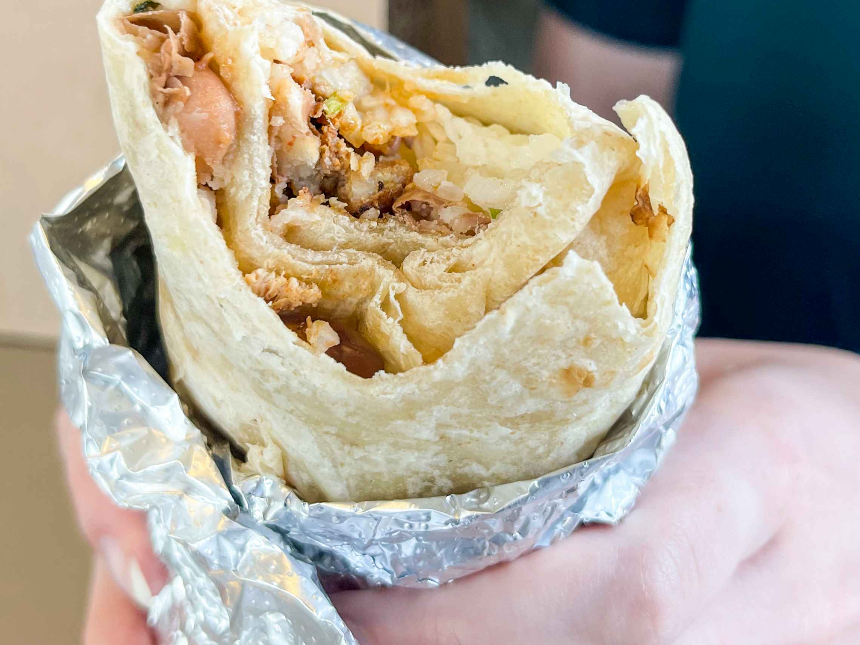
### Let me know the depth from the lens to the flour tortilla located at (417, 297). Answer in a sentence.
The camera is separated from the flour tortilla located at (417, 297) by 14.2 cm.

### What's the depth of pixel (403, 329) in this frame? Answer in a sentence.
Relative to the camera, pixel (403, 329) sits at a depth of 14.3 cm.

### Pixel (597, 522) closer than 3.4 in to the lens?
No.

